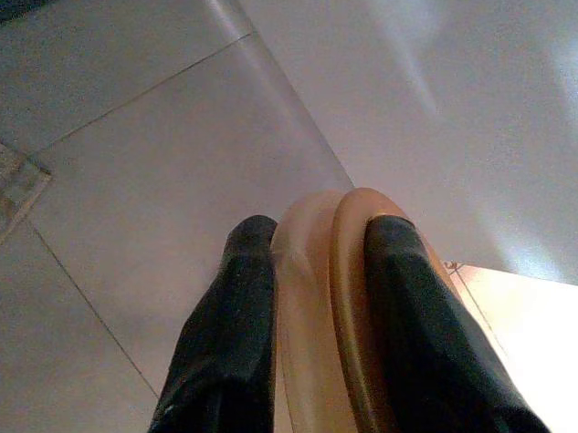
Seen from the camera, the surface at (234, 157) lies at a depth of 70.5 centimeters.
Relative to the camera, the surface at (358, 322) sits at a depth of 7.1 centimeters.
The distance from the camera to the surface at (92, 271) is 65.1 centimeters.
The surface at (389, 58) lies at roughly 40.2 centimeters from the camera.
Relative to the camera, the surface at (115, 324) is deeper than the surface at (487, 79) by 35.4 centimeters.
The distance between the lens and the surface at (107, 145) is 66.6 centimeters.
